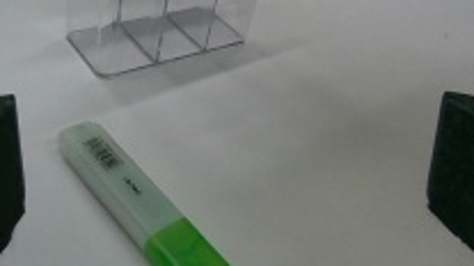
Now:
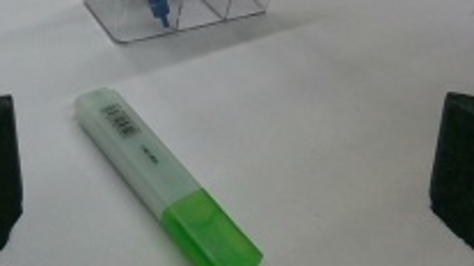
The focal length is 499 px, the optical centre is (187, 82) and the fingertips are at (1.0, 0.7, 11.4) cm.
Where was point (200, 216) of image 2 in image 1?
[182, 245]
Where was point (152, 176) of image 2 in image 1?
[134, 207]
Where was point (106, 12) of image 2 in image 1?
[88, 46]
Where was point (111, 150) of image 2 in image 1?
[94, 183]
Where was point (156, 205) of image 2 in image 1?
[139, 235]
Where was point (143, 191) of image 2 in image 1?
[126, 222]
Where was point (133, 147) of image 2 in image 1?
[116, 179]
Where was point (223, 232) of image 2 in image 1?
[205, 260]
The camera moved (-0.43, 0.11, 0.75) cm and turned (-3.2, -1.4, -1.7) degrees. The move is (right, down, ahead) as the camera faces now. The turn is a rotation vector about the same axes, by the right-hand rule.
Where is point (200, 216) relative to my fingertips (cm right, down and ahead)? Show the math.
Match in image 1: (182, 245)
Lens distortion: small
Without the rotation = (182, 245) rotated by (3.2, 1.4, 1.7) degrees = (190, 215)
Shift in x = 190 - 200 = -10 px
Pixels from centre = 190 - 187 = 3 px
Depth = (focal length · move right - pixels from centre · move ahead) / shift = (499 · (-0.43) - 3 · 0.75) / (-10) = (-214.57 - 2.25) / (-10) = -216.82 / (-10) = 21.7 cm
Right of the camera = (x - centre x) · depth / focal length = (200 - 187) · 21.7 / 499 = 0.6 cm
Down from the camera = (y - centre y) · depth / focal length = (216 - 82) · 21.7 / 499 = 5.8 cm
Offset = (right, down, depth) - fingertips = (0.6, 5.8, 21.7) - (1.0, 0.7, 11.4) = (-0.4, 5.1, 10.3) cm
Would the fingertips close on that exact spot? no
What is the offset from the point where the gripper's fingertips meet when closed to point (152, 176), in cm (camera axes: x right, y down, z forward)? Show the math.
Match in image 1: (134, 207)
Lens distortion: small
Without the rotation = (134, 207) rotated by (3.2, 1.4, 1.7) degrees = (144, 176)
Shift in x = 144 - 152 = -8 px, too small to triangulate
Depth by eye ≈ 22.3 cm
Right of the camera = (x - centre x) · depth / focal length = (152 - 187) · 22.3 / 499 = -1.6 cm
Down from the camera = (y - centre y) · depth / focal length = (176 - 82) · 22.3 / 499 = 4.2 cm
Offset = (right, down, depth) - fingertips = (-1.6, 4.2, 22.3) - (1.0, 0.7, 11.4) = (-2.6, 3.5, 10.9) cm
Would the fingertips close on that exact spot? no
